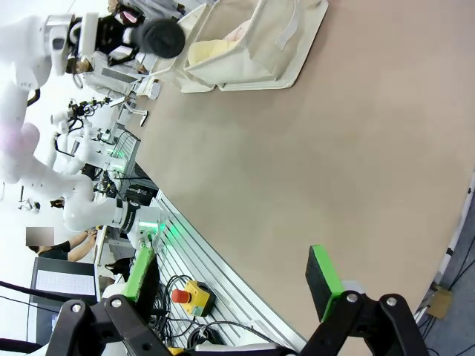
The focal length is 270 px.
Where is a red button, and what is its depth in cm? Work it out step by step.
Location: (179, 296)
Endpoints: (171, 296), (191, 296)
Size in the image = 191 - 171 = 20 px
Physical size: about 5.1 cm
Depth = focal length * physical size / size in the image = 270 * 5.1 / 20 = 68.8 cm
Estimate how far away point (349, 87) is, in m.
0.346
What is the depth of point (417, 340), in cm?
6.6
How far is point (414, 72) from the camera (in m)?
0.265
